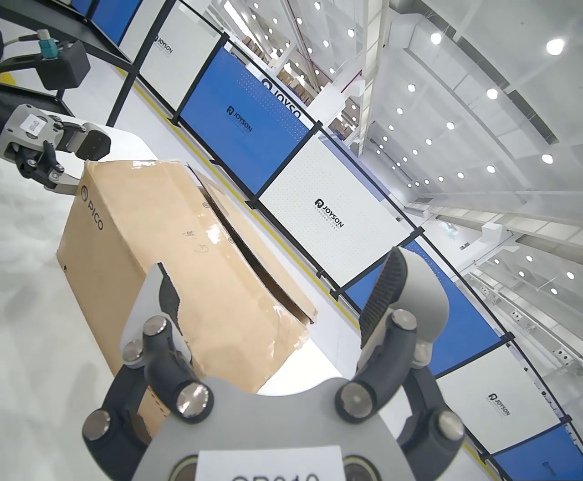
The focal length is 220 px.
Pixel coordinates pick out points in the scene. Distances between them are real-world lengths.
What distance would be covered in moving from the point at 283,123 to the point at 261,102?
0.357 metres

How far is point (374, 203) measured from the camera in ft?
7.927

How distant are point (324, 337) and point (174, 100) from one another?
317.3cm

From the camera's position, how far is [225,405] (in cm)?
5.6

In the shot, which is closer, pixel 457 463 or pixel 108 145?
pixel 108 145

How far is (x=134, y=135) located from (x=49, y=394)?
0.713 metres

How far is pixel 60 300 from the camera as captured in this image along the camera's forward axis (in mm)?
275

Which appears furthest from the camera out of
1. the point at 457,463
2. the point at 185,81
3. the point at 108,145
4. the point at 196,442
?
the point at 185,81

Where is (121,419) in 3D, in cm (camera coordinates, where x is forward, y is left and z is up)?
(6.3, 4.8, -5.4)

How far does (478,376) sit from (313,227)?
2.517 metres

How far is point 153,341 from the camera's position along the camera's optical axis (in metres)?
0.074

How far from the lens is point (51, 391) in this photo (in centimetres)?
21.4

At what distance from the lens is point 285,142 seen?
2.527m

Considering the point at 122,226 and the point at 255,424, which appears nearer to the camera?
the point at 255,424

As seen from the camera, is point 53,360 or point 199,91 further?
point 199,91

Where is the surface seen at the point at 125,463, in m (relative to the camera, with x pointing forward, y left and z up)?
(0.055, 0.042, -0.060)

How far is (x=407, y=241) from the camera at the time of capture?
2378mm

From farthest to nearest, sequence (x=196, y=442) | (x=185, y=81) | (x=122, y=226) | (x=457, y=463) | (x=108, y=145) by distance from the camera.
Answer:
(x=185, y=81) → (x=457, y=463) → (x=108, y=145) → (x=122, y=226) → (x=196, y=442)

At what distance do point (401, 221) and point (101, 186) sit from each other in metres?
2.623

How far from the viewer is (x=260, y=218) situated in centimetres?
266.3

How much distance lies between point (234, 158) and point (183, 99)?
93.7 cm

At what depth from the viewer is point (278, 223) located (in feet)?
9.050

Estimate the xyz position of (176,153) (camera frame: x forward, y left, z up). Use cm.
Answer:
(223.1, 108.9, 88.2)
